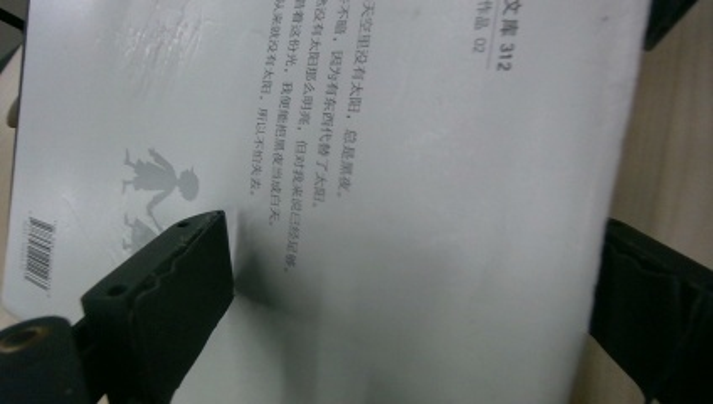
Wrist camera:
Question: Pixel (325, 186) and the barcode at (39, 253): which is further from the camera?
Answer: the barcode at (39, 253)

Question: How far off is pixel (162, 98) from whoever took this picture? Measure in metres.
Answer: approx. 0.104 m

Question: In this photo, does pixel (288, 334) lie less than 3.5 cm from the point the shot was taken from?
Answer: no

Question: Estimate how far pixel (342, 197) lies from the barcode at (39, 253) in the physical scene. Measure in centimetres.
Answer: approx. 12.2 cm

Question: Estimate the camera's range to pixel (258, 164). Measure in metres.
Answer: approx. 0.087 m

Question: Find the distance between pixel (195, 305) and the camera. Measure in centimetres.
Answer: approx. 7.3 cm

